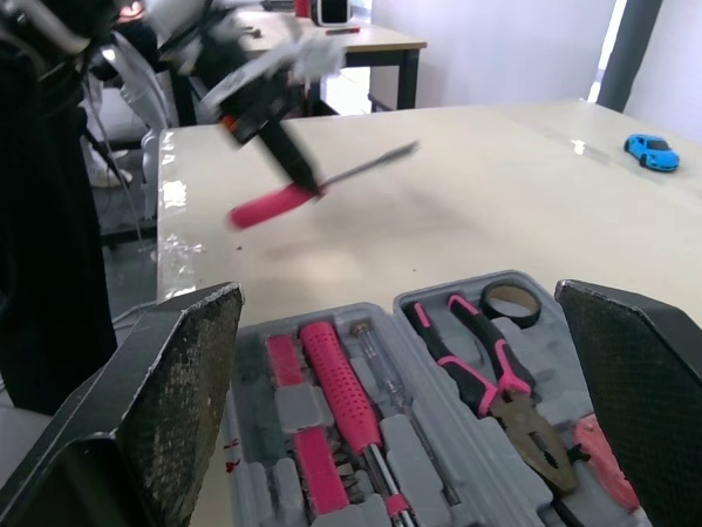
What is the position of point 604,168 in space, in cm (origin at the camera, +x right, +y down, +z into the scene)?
(33.7, -12.6, 60.4)

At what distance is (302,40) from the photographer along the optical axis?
0.324m

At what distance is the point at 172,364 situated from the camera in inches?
2.61

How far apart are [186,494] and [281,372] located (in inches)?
8.46

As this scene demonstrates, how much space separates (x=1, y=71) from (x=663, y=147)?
0.714m

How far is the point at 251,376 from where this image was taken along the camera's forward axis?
0.287 metres

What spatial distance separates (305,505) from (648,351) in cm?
19.2

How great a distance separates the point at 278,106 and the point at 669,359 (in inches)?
12.23

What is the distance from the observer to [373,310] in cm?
32.2

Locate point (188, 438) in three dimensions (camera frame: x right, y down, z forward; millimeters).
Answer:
(-25, 27, 70)

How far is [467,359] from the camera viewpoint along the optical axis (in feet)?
0.956

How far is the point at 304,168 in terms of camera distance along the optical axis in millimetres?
370

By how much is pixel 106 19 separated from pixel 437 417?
0.330 metres

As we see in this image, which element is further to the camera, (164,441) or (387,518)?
(387,518)

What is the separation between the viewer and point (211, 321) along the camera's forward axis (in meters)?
0.083

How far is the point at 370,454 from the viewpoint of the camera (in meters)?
0.236

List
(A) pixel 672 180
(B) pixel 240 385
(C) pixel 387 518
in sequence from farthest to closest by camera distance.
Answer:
(A) pixel 672 180 > (B) pixel 240 385 > (C) pixel 387 518

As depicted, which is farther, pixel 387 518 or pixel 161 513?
pixel 387 518

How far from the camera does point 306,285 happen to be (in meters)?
0.378

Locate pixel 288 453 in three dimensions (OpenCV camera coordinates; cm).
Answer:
(-3.3, 10.1, 24.1)

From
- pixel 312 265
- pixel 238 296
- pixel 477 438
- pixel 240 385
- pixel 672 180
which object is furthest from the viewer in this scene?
pixel 672 180

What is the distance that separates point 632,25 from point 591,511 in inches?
34.19

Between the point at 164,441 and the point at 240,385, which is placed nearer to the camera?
the point at 164,441
